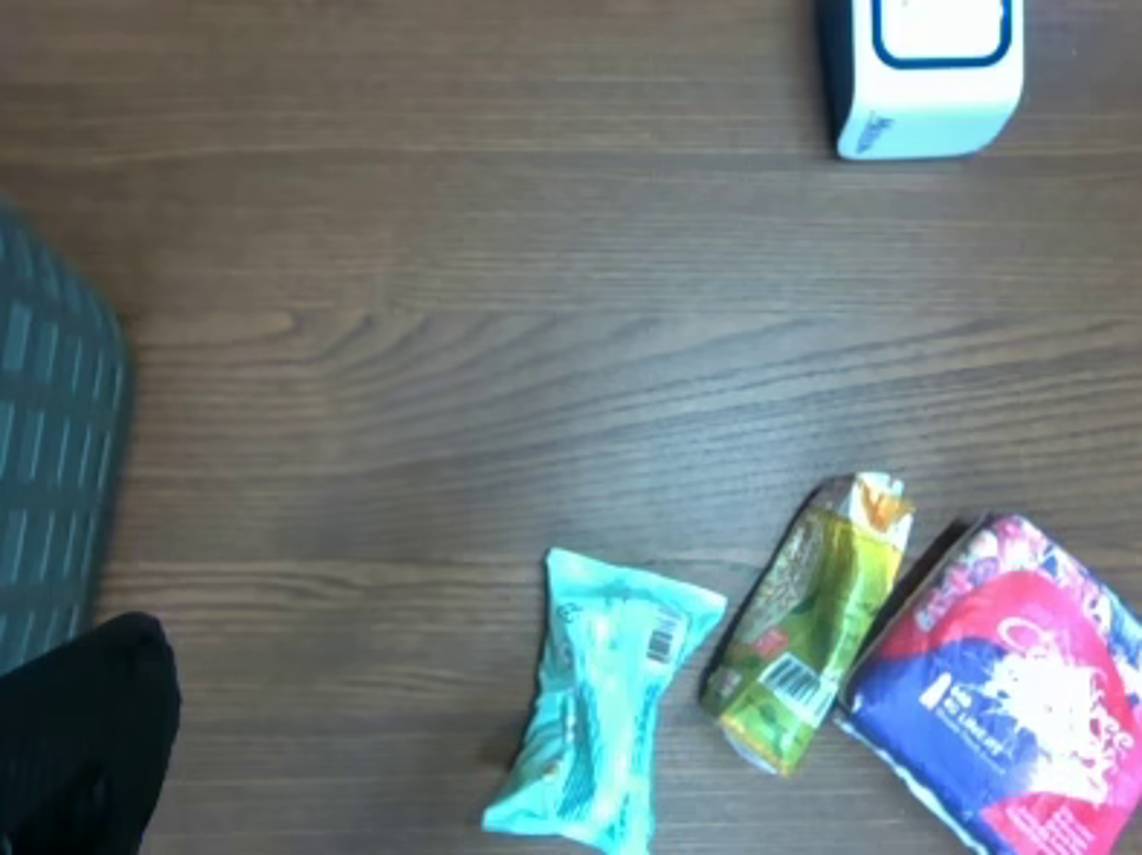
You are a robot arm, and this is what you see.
Suppose the green-yellow packet seen at (x=827, y=584) and the teal packet seen at (x=633, y=621) trade spots. Would the green-yellow packet seen at (x=827, y=584) then be the one farther left in the image? Format: JSON
Answer:
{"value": "yes"}
To avoid crossing, the arm entering from the image's left edge should take which object, the teal packet seen at (x=633, y=621) or the green-yellow packet seen at (x=827, y=584)? Format: JSON
Answer:
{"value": "the teal packet"}
